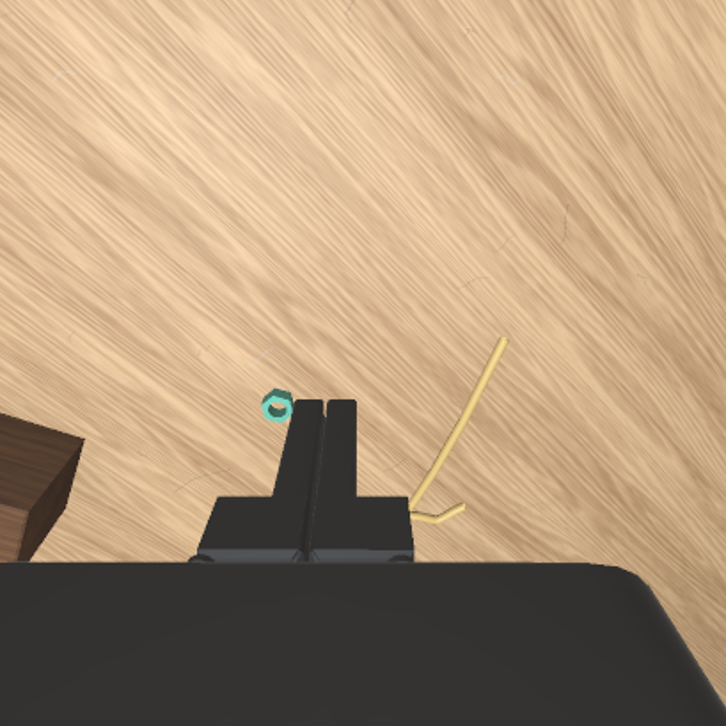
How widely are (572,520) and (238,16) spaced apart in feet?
0.904

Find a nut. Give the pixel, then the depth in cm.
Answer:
[277,412], 22.3 cm

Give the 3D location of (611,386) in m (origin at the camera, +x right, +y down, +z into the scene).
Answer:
(0.115, 0.009, 0.227)

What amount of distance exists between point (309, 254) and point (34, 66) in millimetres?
113

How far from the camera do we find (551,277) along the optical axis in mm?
199

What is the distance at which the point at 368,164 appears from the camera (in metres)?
0.174

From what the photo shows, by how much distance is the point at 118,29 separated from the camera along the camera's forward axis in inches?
5.91

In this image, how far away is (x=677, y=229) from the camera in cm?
19.1

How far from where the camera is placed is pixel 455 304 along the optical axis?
20.4 cm

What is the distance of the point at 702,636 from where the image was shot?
1.047 feet

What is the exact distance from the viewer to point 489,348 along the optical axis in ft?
0.704

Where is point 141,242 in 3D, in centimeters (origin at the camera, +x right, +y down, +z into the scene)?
(-8.7, -4.9, 18.5)

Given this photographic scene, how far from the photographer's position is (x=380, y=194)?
0.180 m
